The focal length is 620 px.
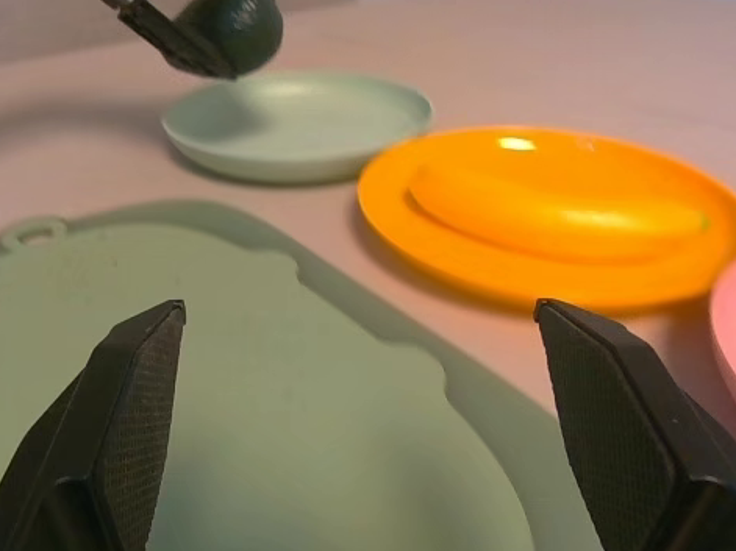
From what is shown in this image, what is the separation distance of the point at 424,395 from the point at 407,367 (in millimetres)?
18

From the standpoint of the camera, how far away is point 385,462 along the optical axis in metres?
0.23

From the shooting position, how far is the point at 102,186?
1.356 feet

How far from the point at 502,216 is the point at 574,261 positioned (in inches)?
1.70

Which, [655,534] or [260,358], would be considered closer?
[655,534]

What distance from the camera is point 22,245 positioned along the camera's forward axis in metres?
0.34

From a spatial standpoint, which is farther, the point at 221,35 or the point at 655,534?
the point at 221,35

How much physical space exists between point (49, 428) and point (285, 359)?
7.40 inches

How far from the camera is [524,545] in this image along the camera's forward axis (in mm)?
202

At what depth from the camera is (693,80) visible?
1.967 feet

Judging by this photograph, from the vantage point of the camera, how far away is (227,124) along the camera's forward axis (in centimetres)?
49.8

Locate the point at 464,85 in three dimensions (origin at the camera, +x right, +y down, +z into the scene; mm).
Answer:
(90, -179, 591)

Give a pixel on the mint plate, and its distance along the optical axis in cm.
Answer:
[302,124], 51.3 cm

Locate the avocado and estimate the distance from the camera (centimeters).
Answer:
(227,25), 38.3 centimeters

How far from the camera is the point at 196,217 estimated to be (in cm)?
38.2

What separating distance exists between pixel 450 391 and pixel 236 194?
221 mm

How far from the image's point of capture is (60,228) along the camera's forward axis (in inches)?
14.05

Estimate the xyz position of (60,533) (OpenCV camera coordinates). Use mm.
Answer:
(-39, 33, 75)

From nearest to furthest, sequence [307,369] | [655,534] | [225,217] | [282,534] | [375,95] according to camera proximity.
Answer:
[655,534] → [282,534] → [307,369] → [225,217] → [375,95]
